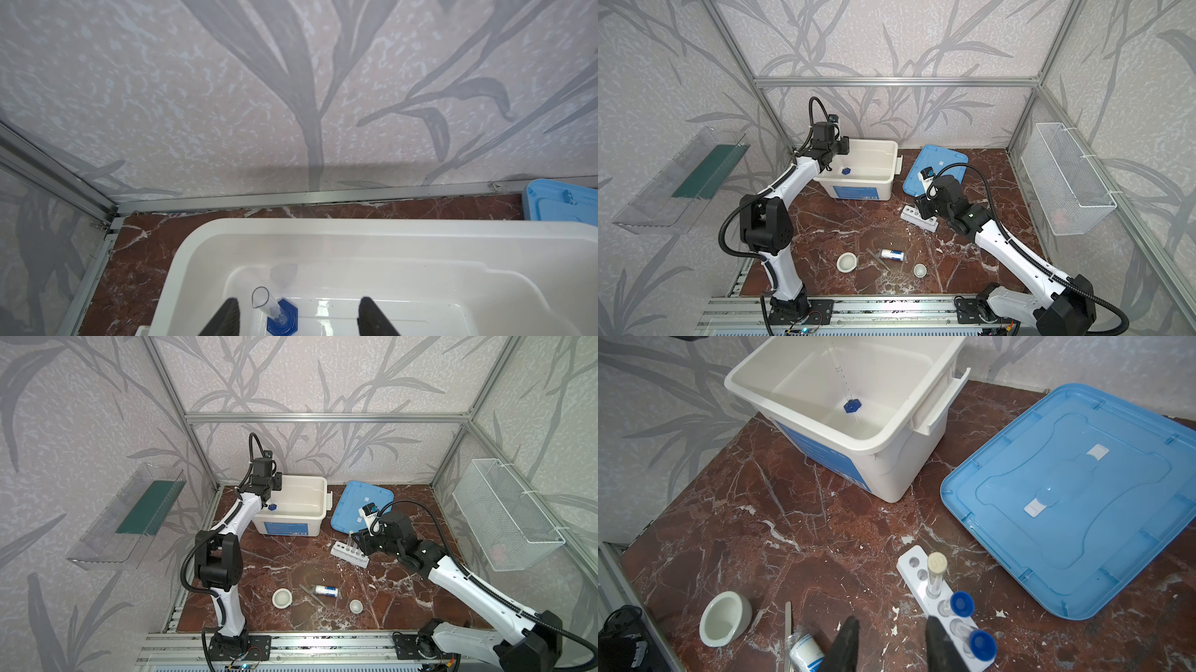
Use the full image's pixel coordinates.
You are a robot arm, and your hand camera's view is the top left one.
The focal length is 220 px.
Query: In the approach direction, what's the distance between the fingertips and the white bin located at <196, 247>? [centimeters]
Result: 6.8 cm
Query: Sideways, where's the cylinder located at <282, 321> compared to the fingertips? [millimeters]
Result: 19 mm to the left
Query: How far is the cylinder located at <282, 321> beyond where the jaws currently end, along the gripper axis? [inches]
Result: 4.6 in
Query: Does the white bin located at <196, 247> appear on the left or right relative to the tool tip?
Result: left
